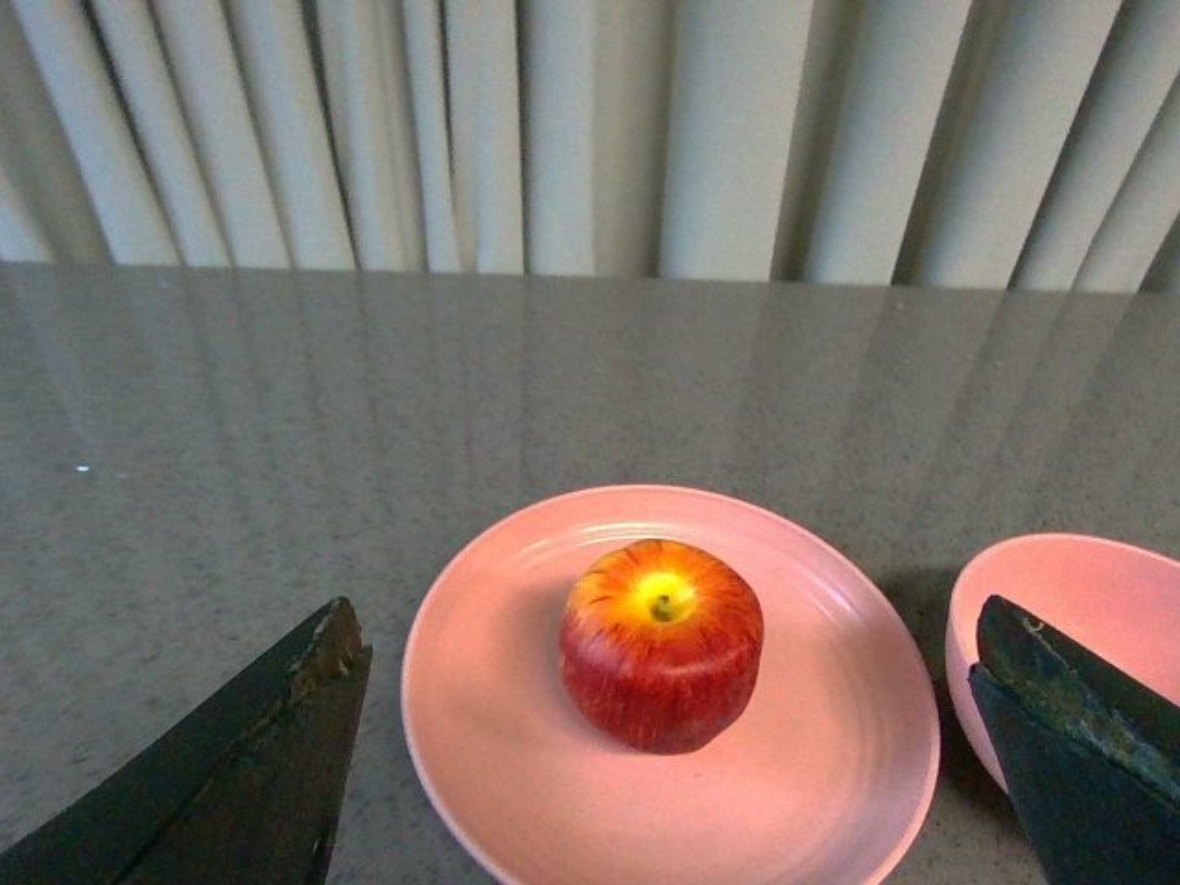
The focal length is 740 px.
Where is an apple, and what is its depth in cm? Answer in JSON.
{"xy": [660, 644], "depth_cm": 23.1}
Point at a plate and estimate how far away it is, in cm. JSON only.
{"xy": [830, 777], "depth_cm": 26.1}
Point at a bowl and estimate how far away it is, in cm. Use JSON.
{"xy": [1072, 601], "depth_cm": 30.2}
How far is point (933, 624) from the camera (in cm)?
33.0
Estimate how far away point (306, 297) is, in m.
0.574
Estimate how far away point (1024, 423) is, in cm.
47.8
